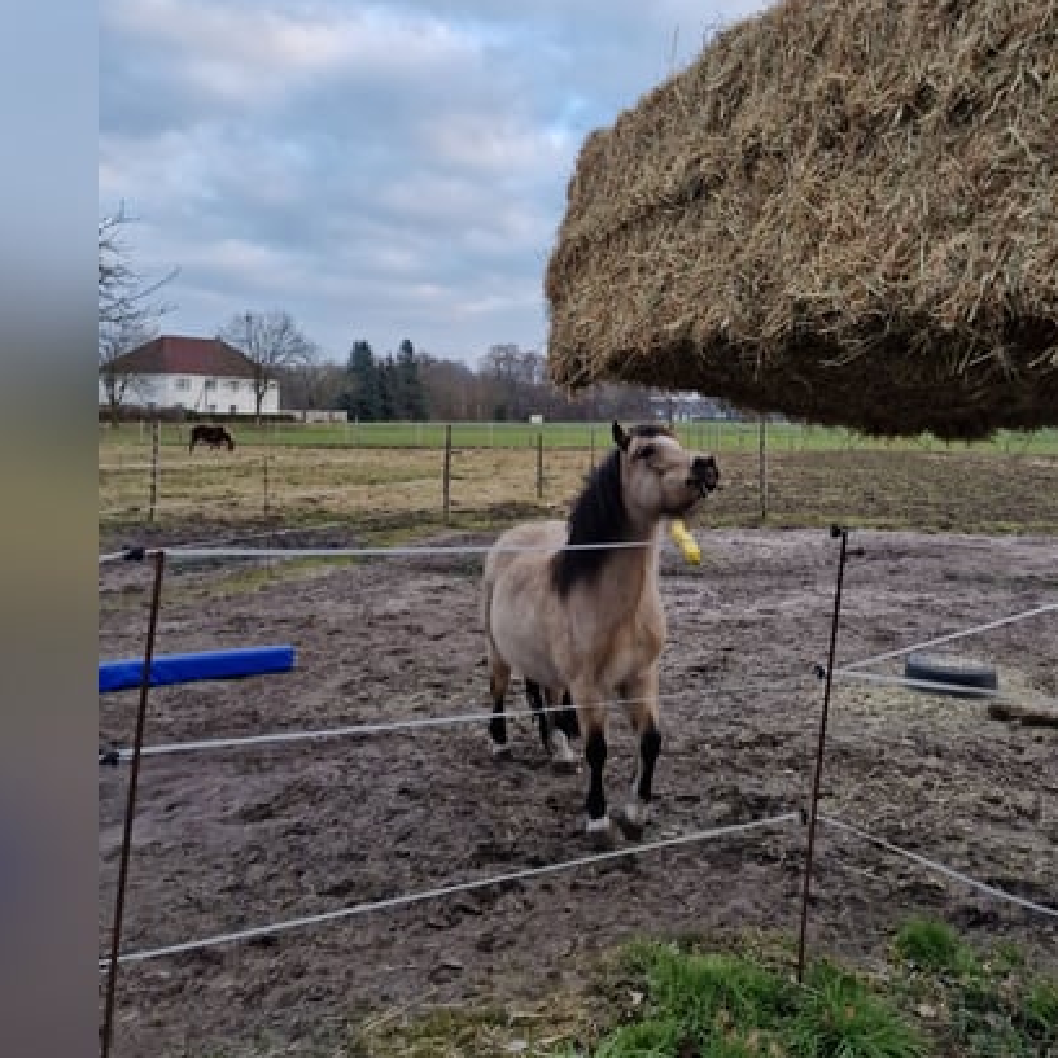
Tell me how far into the scene the dun pony sits, measured from the camera. Report lengths in meters.

3.46m.

